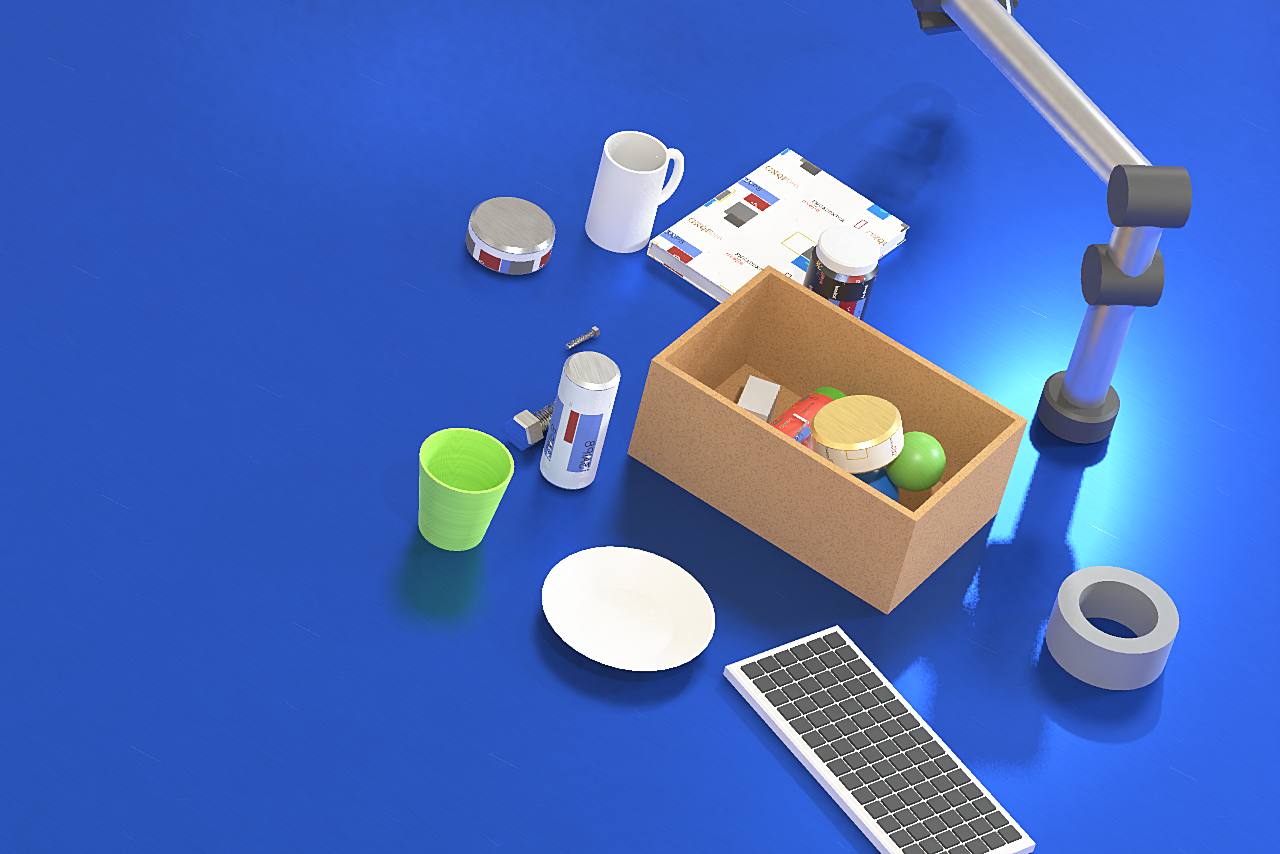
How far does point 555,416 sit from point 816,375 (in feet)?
1.01

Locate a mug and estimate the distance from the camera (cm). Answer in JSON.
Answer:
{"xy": [630, 190], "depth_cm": 506.3}

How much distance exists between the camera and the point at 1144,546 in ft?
16.21

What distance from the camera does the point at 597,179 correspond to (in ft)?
16.70

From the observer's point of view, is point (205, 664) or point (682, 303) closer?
point (205, 664)

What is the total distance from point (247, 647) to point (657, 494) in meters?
0.47

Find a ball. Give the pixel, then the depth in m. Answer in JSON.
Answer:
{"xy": [917, 463], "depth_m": 4.809}

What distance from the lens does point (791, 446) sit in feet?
15.64

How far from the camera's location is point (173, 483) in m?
4.74

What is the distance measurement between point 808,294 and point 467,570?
0.46 m

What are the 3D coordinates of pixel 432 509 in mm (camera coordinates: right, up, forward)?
(-189, -75, 4717)

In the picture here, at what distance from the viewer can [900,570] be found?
4.76 meters

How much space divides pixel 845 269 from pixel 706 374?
171mm

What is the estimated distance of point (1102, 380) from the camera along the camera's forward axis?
16.403 feet

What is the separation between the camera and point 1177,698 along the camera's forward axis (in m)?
4.79

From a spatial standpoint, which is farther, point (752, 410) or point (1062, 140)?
point (1062, 140)

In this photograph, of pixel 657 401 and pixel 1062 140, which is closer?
pixel 657 401

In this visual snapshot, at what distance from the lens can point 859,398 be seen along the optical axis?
4828 millimetres

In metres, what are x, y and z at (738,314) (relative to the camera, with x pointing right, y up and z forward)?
(0.094, 0.107, 4.930)
